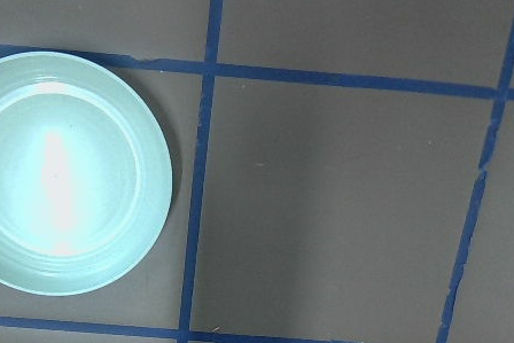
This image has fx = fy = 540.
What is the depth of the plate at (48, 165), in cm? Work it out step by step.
True size ≈ 19.6 cm
Opposite edges: (49, 52), (49, 294)
Apparent size = 294 − 52 = 242 px
Depth = focal length × true size / apparent size = 540 × 19.6 / 242 = 43.7 cm
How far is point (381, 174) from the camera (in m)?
0.452
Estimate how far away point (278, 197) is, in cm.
45.8
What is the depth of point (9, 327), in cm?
49.2
